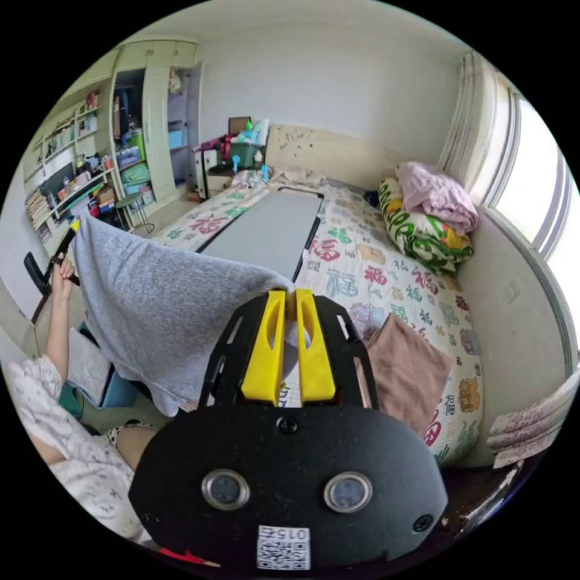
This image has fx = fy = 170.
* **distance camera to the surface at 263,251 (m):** 1.024
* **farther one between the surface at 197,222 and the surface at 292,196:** surface at 292,196
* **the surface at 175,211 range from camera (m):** 2.613
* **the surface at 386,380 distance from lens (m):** 0.546
